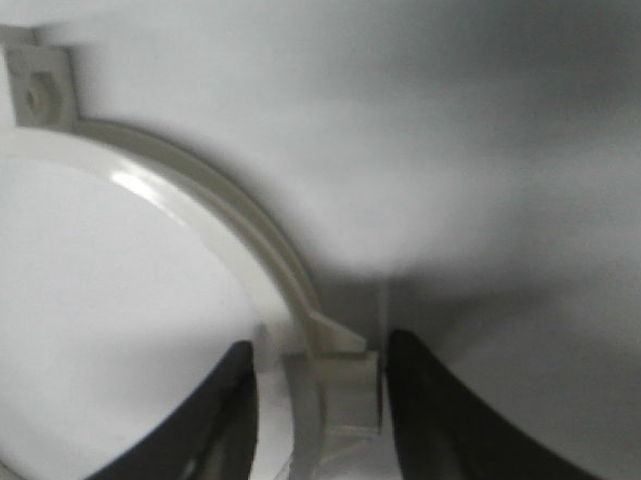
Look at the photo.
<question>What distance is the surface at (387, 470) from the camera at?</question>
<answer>5.3 inches</answer>
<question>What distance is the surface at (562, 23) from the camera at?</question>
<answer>4.0 inches</answer>
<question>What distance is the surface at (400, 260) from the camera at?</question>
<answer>4.7 inches</answer>
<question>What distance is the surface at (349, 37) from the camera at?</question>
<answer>4.3 inches</answer>
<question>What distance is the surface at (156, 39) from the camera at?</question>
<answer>4.5 inches</answer>
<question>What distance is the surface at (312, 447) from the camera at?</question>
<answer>4.7 inches</answer>
